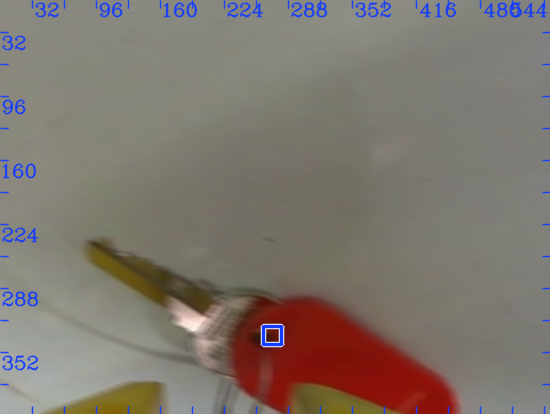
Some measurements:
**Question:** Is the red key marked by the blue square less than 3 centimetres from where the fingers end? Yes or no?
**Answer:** Yes

